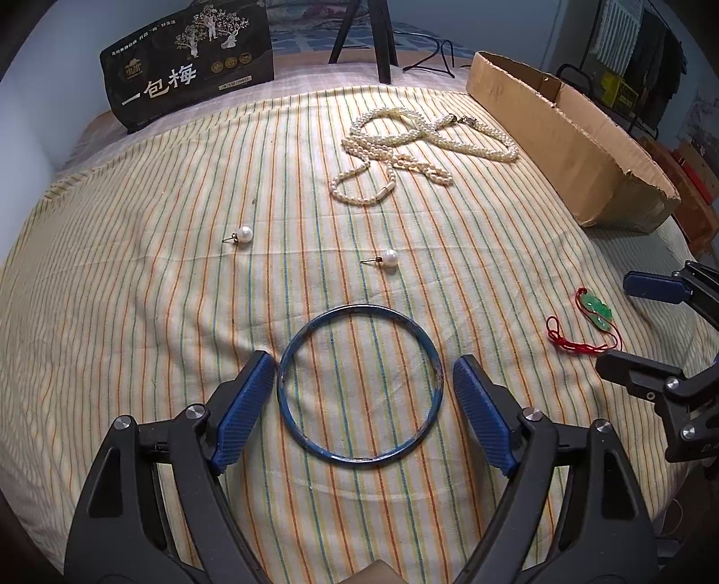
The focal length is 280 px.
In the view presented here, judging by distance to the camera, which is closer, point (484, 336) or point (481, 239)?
point (484, 336)

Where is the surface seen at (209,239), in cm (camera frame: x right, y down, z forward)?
(-8.7, -2.6, 14.2)

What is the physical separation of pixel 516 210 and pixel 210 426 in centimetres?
20.1

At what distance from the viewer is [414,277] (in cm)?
13.5

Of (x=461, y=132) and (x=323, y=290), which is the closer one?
(x=323, y=290)

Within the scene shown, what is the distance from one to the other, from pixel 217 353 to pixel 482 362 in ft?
0.395

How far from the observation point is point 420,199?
16.2 centimetres

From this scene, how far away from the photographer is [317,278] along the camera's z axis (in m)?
0.132

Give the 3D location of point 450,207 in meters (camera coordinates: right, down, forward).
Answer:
(0.055, -0.047, 0.159)

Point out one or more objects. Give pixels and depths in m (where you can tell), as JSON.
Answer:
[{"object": "pearl necklace", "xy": [399, 140]}, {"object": "striped bedspread", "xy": [134, 314], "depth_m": 0.115}, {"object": "blue bangle", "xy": [360, 387]}, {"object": "pearl earrings", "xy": [245, 234], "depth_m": 0.140}]

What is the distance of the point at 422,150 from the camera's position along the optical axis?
193 mm

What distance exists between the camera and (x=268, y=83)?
0.283 metres

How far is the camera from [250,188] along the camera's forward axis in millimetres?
165

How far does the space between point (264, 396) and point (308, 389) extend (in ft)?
0.061

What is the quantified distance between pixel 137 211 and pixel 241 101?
18.5 centimetres

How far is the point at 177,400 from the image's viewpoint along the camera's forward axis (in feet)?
0.324

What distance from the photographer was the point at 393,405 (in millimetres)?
105
